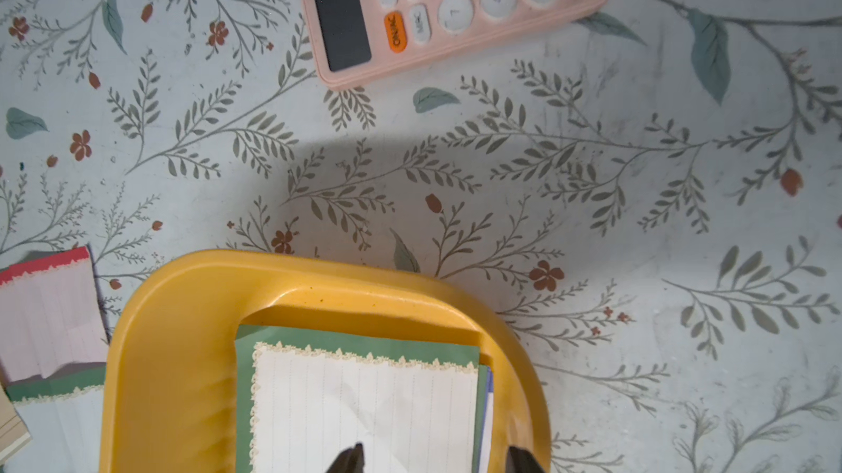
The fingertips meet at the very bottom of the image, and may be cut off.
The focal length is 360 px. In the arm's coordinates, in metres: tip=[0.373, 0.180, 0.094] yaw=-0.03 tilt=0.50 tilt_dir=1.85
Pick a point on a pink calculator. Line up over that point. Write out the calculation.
Pink calculator: at (396, 13)
Where the gripper would land: (467, 383)
Offset right in the image ≈ -0.033 m
Offset up in the image ≈ 0.159 m
Image right, in the arm's axes = (cos(yaw), sin(yaw)) = (cos(-0.03), sin(-0.03)) = (1.000, -0.030)
Image up, in the arm's axes = (-sin(yaw), cos(yaw)) = (0.030, 1.000)
Move = offset right × image right + offset up × image up = -0.033 × (1.000, -0.030) + 0.159 × (0.030, 1.000) = (-0.028, 0.160) m
Target = tip + move = (0.373, 0.180) + (-0.028, 0.160) = (0.345, 0.340) m
Length of the move = √((-0.028)² + 0.160²) = 0.162 m
Lined up before the move (within 0.02 m)? 0.162 ≥ 0.02, so no
